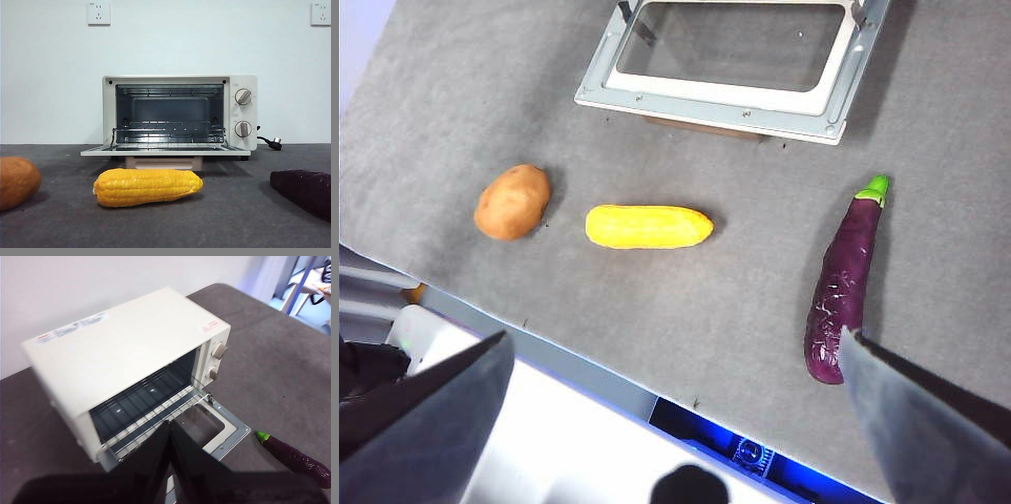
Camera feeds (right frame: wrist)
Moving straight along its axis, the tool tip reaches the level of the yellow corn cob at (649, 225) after 12.4 inches.
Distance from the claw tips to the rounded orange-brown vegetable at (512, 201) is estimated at 17.1 inches.
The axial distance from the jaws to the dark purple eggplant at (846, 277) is 8.7 inches.
